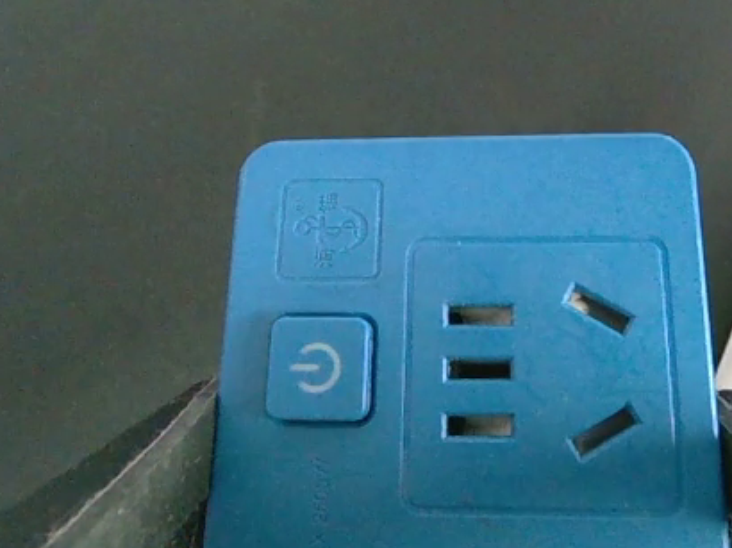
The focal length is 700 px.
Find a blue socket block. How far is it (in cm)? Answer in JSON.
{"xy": [466, 400], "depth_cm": 8.1}
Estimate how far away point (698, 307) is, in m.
0.082
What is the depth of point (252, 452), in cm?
8.1
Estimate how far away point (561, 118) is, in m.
0.335
